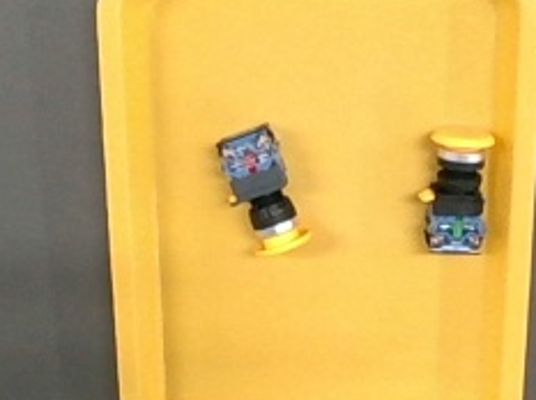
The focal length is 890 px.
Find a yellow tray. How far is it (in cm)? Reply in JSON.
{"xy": [353, 350], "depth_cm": 60.8}
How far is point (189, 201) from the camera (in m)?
0.58
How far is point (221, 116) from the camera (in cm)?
57.0
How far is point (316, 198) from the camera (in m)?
0.58
